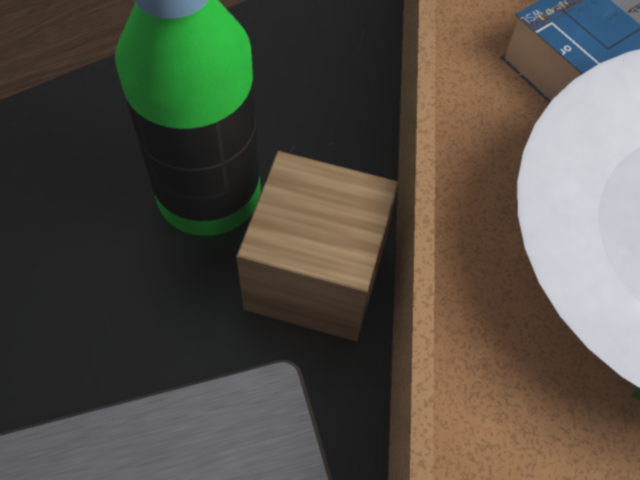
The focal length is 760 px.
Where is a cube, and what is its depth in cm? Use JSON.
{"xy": [315, 244], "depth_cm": 33.1}
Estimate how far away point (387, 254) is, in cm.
39.7
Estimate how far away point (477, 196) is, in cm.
41.2
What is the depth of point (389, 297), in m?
0.39
